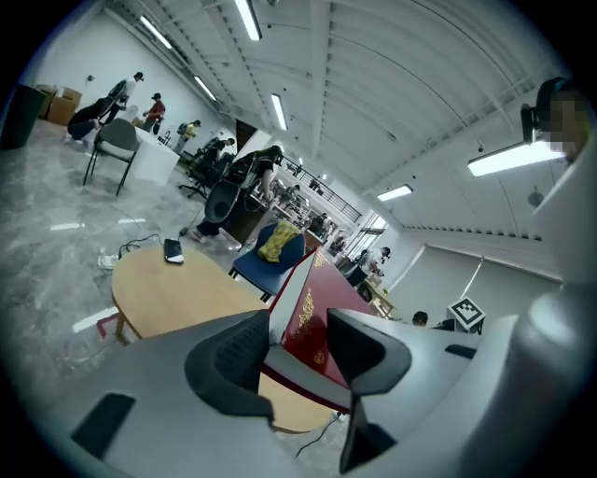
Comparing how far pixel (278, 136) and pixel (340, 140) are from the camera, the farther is pixel (278, 136).
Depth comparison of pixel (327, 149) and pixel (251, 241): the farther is pixel (327, 149).
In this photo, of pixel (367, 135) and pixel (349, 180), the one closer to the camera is pixel (367, 135).
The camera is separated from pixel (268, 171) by 152 cm.
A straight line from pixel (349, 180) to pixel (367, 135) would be 187 cm long.
